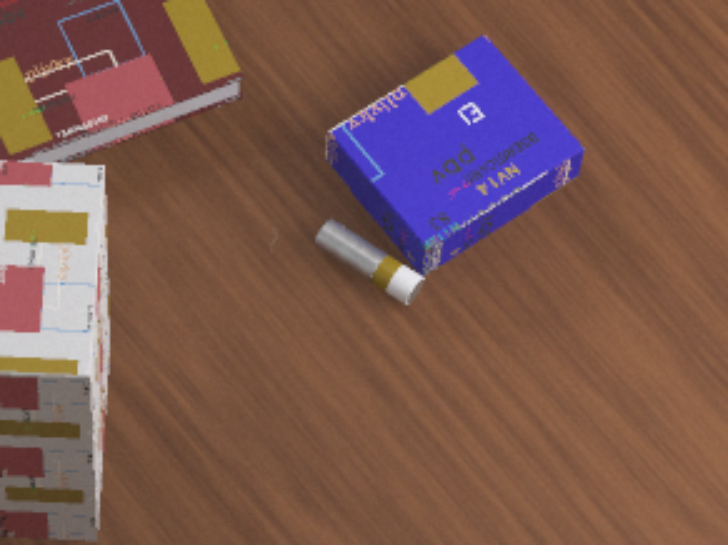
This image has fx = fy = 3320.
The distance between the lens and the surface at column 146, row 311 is 1.5 meters.
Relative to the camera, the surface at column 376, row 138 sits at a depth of 1.5 meters.
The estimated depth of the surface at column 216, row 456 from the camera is 1.4 meters.
